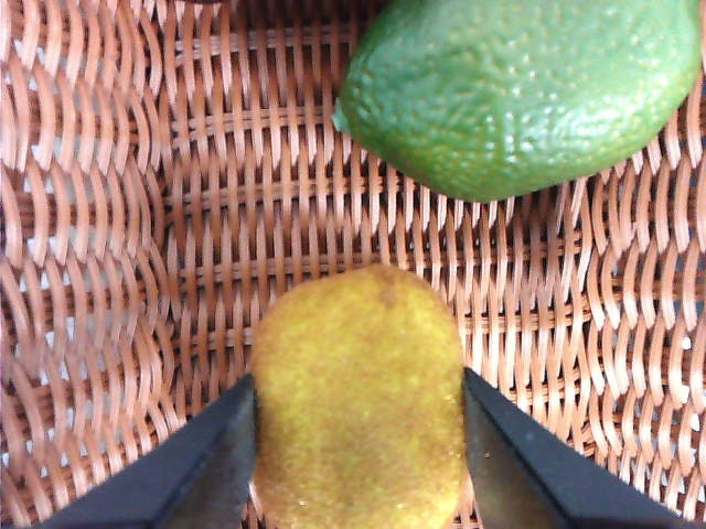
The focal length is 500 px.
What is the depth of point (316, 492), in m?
0.113
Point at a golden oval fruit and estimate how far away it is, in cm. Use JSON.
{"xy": [357, 396], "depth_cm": 11.2}
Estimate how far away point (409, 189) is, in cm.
15.3
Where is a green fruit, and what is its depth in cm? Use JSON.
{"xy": [519, 88], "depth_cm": 10.3}
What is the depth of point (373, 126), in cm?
11.9
